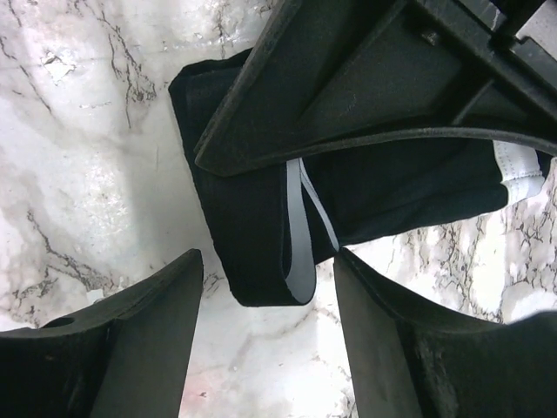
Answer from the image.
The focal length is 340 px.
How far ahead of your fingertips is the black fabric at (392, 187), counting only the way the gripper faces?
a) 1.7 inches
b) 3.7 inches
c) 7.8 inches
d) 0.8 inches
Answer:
d) 0.8 inches
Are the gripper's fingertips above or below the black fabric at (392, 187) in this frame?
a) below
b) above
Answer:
a) below
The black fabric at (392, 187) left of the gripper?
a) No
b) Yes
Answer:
a) No
